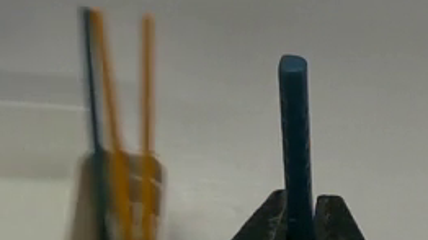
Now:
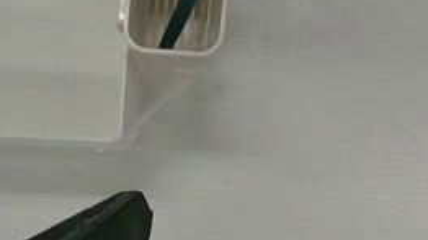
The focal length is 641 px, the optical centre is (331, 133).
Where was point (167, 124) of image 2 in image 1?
out of view
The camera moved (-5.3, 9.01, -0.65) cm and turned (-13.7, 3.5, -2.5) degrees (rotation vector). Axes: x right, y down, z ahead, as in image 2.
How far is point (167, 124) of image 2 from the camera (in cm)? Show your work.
Match in image 1: out of view, so can't triangulate
Depth by eye ≈ 41.9 cm
